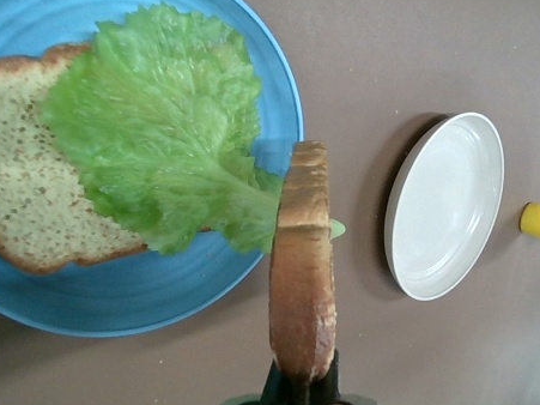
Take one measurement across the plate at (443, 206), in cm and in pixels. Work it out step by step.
Physical size: about 19.7 cm
Edges: (413, 296), (474, 113)
Size in the image = sqrt((474 - 413)^2 + (296 - 113)^2) = 193 px
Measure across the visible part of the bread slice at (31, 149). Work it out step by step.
Physical size: about 9.8 cm
Edges: (5, 58), (65, 264)
Size in the image = sqrt((65 - 5)^2 + (264 - 58)^2) = 215 px
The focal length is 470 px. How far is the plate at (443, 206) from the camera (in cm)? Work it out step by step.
Distance = focal length * physical size / size in the image = 470 * 19.7 / 193 = 48.0 cm
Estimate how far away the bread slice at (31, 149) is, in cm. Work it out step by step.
Distance = focal length * physical size / size in the image = 470 * 9.8 / 215 = 21.4 cm
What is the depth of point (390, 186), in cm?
44.1
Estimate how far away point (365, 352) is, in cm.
48.6
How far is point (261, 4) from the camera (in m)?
0.29
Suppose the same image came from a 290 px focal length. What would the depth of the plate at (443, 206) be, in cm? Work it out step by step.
Distance = focal length * physical size / size in the image = 290 * 19.7 / 193 = 29.6 cm
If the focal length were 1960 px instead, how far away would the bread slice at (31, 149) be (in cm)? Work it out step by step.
Distance = focal length * physical size / size in the image = 1960 * 9.8 / 215 = 89.3 cm
